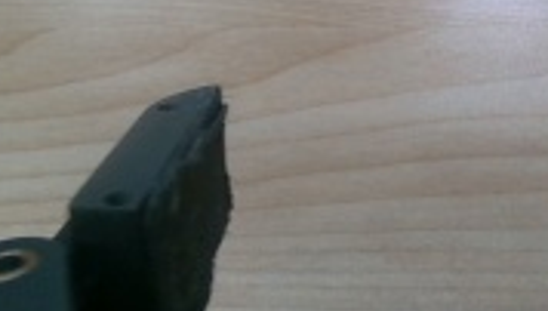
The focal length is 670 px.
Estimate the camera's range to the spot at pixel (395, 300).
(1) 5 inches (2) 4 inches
(1)
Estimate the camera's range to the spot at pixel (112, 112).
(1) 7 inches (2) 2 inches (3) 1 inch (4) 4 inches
(1)
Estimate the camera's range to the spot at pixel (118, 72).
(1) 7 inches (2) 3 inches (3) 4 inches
(1)
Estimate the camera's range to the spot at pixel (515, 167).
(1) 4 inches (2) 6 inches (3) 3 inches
(2)
